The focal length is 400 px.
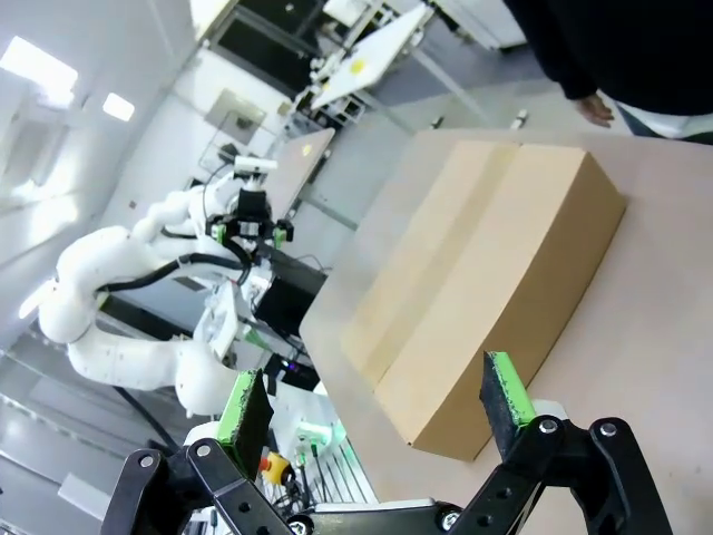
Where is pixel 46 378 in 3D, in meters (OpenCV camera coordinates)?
(-3.055, 1.003, 3.080)

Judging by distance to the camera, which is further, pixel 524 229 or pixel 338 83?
pixel 338 83

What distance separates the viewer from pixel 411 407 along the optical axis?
40.7 centimetres

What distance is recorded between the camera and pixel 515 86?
2.24 meters

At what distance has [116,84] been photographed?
3.12 m

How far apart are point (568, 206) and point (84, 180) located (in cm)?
469.1

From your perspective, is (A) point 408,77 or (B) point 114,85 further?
(A) point 408,77

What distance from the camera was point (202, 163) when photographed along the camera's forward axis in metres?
5.09

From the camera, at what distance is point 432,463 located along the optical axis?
47.6 cm

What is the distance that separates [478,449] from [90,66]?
351.0 centimetres

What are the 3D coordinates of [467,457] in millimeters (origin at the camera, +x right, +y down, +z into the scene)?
(124, 203, 416)

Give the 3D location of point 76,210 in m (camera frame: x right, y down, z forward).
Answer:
(-3.210, -0.756, 3.840)

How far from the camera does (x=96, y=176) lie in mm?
4017

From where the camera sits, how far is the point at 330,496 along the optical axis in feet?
2.70

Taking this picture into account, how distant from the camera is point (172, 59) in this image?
13.734 ft

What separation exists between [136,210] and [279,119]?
7.657 feet

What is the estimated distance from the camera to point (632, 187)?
1.284ft

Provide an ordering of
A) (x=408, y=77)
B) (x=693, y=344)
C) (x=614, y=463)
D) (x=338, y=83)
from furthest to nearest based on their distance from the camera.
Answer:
(x=408, y=77) → (x=338, y=83) → (x=693, y=344) → (x=614, y=463)

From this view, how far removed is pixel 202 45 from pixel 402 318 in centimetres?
552.6

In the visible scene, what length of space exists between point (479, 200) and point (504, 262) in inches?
4.40

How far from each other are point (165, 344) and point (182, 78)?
5099 millimetres

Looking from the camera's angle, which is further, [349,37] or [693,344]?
[349,37]

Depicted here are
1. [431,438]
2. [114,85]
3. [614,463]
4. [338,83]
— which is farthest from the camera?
[114,85]
